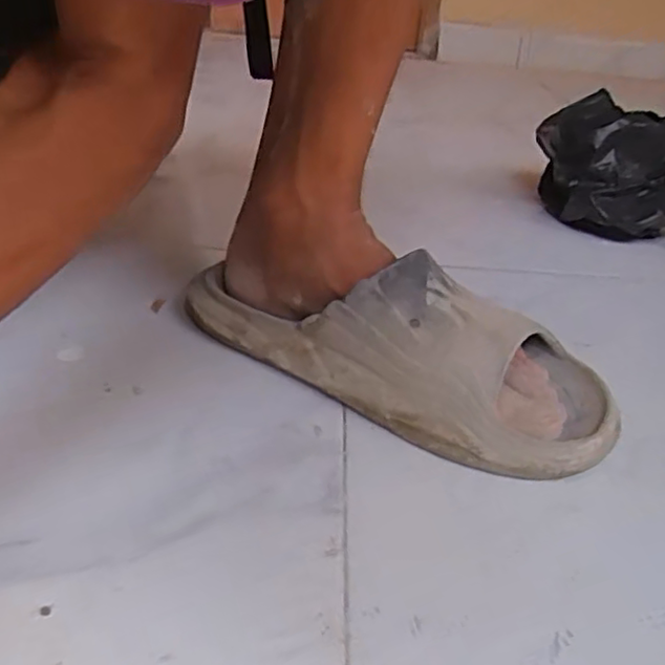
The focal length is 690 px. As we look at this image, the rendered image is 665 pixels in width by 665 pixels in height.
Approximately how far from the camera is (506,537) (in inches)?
13.49

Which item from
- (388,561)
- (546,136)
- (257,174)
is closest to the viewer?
(388,561)

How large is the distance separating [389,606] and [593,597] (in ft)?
0.318

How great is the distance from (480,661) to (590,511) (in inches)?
4.90

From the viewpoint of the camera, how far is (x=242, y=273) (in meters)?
0.479

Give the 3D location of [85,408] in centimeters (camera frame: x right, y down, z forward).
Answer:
(-14.6, 4.6, 41.9)

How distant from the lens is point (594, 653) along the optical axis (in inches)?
11.27

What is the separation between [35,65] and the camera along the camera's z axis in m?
0.310

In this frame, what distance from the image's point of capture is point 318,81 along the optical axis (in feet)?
1.253

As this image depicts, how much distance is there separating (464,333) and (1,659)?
267 mm

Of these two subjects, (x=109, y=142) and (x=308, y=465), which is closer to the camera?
(x=109, y=142)

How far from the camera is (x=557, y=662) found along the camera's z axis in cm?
28.3

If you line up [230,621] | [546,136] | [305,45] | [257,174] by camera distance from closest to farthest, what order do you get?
[230,621]
[305,45]
[257,174]
[546,136]

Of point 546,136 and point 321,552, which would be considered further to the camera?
point 546,136

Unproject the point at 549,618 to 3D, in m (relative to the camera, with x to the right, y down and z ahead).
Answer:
(0.096, 0.126, 0.300)

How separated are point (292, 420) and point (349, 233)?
0.117 meters

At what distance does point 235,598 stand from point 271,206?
0.775ft

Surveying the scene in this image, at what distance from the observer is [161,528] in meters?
0.337

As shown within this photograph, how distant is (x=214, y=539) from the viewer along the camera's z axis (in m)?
0.333

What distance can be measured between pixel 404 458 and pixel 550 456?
8.2 cm

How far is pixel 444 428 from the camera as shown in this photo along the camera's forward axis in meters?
0.384

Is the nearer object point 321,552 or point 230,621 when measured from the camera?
point 230,621

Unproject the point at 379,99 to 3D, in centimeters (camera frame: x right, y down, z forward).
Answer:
(2.6, -12.9, 38.5)
